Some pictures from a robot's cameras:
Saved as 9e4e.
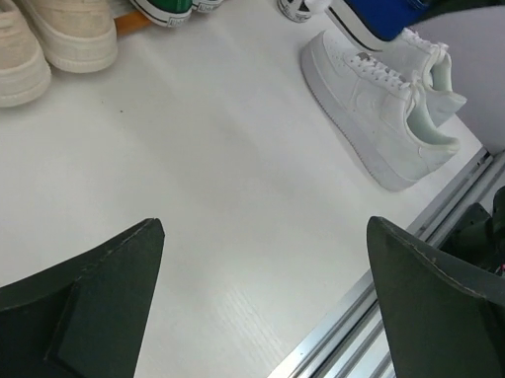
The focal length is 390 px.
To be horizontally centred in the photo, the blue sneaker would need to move left.
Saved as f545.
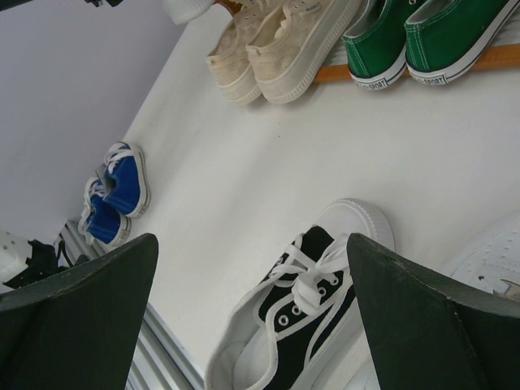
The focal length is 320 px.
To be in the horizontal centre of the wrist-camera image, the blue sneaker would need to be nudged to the right.
